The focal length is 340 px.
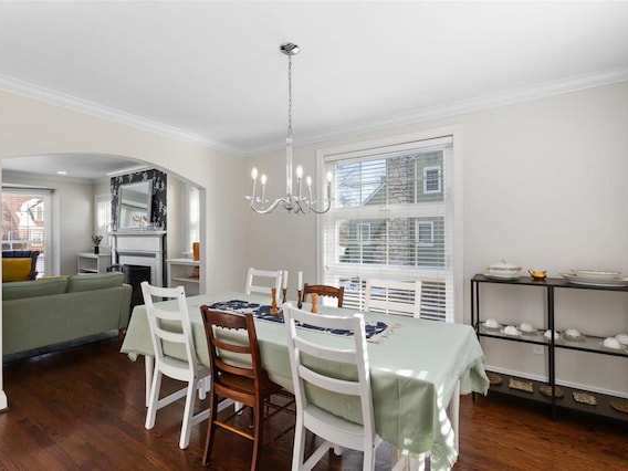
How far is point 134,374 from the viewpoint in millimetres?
3254

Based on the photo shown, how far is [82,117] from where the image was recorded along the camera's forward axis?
3065mm

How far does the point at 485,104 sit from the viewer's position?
303cm

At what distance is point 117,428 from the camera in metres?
2.35

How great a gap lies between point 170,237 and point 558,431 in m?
5.54

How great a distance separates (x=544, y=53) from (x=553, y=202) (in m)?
1.15

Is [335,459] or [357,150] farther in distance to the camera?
[357,150]

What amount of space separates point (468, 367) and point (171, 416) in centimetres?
213

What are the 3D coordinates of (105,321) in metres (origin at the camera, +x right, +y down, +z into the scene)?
(-2.49, 1.02, 4.00)

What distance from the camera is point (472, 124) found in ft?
10.2

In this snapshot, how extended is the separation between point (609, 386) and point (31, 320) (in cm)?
521

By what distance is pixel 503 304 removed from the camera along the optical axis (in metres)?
2.98

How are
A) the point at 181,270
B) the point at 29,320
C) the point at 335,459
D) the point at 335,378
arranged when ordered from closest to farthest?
1. the point at 335,378
2. the point at 335,459
3. the point at 29,320
4. the point at 181,270

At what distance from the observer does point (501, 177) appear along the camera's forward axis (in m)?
2.99

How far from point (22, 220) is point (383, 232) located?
7.39m

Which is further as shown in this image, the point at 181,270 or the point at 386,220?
the point at 181,270

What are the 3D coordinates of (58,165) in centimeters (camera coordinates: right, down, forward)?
(-460, -126, 601)

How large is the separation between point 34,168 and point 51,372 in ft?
15.5

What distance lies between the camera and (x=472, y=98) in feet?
9.98

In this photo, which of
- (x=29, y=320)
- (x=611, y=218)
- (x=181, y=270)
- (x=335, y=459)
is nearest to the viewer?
(x=335, y=459)

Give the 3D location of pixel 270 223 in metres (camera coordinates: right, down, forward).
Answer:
(-0.59, -0.16, 4.53)

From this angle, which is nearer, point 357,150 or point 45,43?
point 45,43

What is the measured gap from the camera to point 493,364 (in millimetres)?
3054
